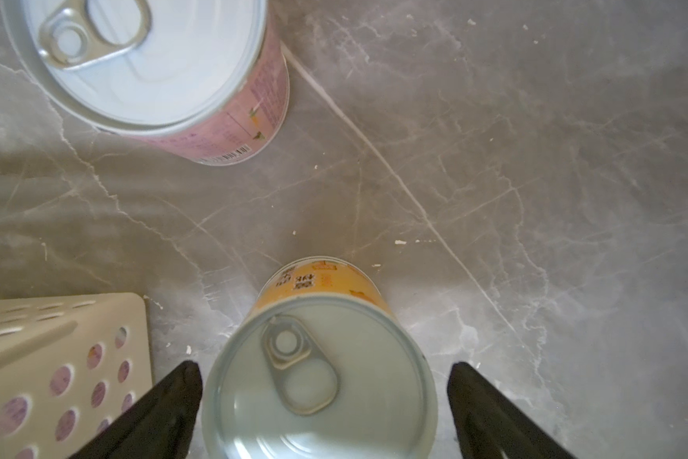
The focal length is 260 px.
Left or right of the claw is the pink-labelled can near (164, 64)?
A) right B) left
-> B
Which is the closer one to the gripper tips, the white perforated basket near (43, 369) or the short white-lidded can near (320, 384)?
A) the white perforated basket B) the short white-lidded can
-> B
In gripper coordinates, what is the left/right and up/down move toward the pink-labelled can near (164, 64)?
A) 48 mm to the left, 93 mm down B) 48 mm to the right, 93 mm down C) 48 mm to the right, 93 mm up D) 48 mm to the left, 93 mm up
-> D
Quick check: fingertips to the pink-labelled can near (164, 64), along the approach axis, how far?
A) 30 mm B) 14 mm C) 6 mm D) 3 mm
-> A
